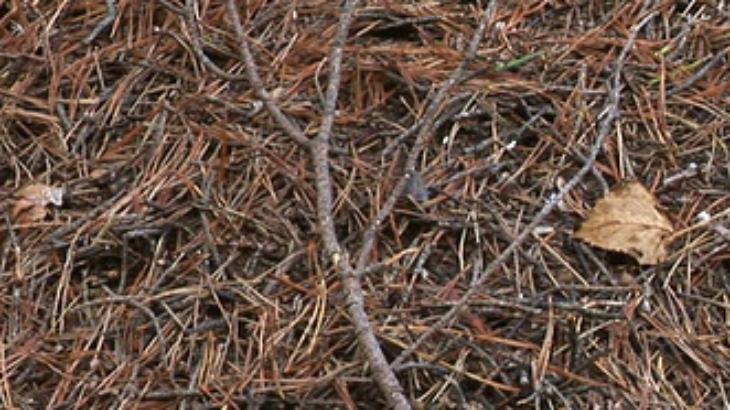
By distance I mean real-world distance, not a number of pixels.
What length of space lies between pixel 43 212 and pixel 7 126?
238mm

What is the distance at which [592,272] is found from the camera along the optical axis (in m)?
2.15

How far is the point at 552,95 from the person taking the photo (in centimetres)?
235

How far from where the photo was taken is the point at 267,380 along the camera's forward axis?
204 cm

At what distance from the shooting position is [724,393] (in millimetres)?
2031

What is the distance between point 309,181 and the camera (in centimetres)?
225

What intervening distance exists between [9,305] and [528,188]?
0.85 m

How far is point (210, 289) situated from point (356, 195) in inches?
11.0

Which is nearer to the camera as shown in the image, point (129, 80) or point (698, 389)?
point (698, 389)

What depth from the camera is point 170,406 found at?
204 centimetres

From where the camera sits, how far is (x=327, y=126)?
2242 mm

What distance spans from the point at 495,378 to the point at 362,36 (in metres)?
0.72

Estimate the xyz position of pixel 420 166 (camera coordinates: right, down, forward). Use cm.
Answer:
(9, -6, 227)

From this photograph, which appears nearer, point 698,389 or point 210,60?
point 698,389

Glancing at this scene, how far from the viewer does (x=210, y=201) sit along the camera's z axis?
2.26 metres

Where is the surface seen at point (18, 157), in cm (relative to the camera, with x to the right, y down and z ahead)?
(-60, -8, 239)

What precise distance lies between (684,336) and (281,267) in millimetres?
616

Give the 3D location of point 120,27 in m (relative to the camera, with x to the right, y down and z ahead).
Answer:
(-0.45, -0.33, 2.54)

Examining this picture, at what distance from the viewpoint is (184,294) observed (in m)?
2.16

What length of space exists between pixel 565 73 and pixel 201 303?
74cm
